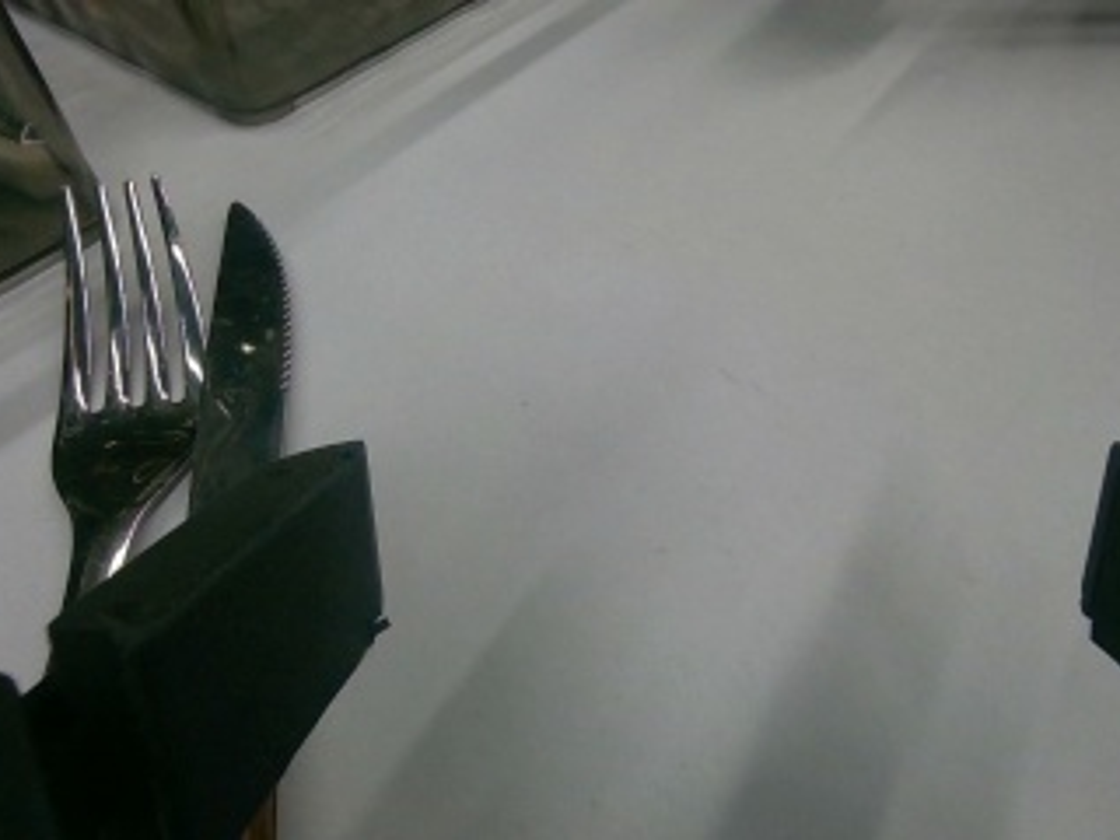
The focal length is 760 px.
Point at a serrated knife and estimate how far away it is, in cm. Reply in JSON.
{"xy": [243, 376], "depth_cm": 14.0}
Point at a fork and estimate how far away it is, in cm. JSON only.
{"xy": [120, 404], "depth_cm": 13.6}
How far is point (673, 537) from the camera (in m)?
0.137
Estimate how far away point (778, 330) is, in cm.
16.9
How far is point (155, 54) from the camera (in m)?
0.183
